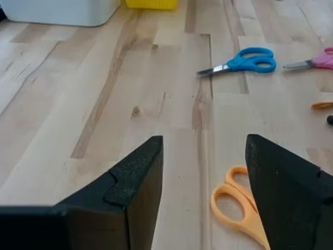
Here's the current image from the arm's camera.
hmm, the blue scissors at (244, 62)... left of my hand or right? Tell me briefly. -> Right, I think.
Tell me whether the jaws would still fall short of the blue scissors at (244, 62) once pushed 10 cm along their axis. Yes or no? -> Yes
